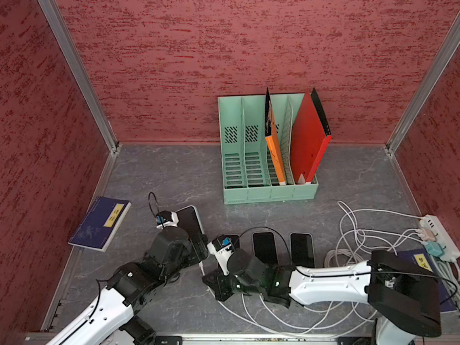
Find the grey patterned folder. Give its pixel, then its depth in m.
(288, 113), 1.049 m
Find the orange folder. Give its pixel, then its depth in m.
(271, 135), 0.829 m
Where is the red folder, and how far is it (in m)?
(308, 153), 0.925 m
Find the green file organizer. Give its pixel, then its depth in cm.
(250, 176), 112.8 cm
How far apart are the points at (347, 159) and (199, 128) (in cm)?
61.9
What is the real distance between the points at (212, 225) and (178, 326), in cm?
32.0
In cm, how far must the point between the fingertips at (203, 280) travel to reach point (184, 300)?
10.7
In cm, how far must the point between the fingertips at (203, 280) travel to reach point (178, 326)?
14.3
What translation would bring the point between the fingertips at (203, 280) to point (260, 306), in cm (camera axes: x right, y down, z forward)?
15.8, 8.7, 3.7
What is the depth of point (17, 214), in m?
0.739
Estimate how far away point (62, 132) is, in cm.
92.9
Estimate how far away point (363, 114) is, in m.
1.154
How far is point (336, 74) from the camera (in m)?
1.016
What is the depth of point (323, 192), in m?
1.096
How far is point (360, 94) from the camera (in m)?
1.075
